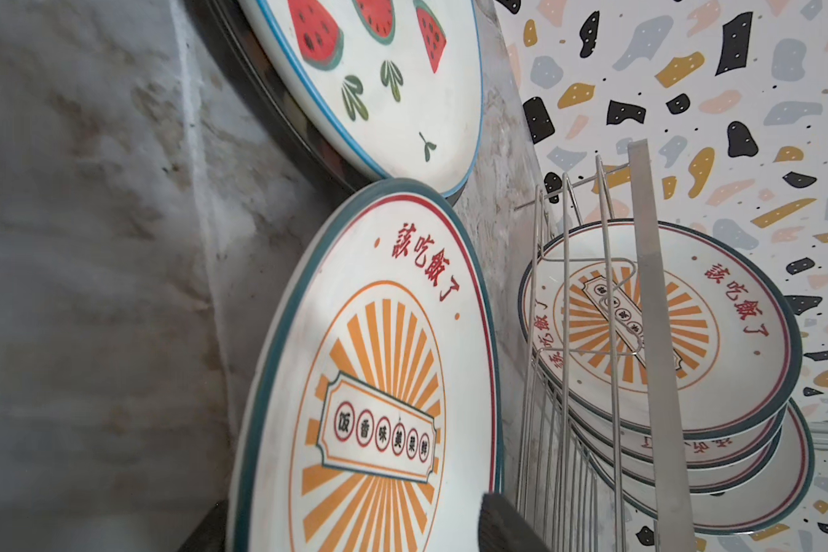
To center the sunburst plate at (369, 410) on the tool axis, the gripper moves 6 millimetres to the right and 24 millimetres down.
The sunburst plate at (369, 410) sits 67 millimetres from the gripper's fingertips.
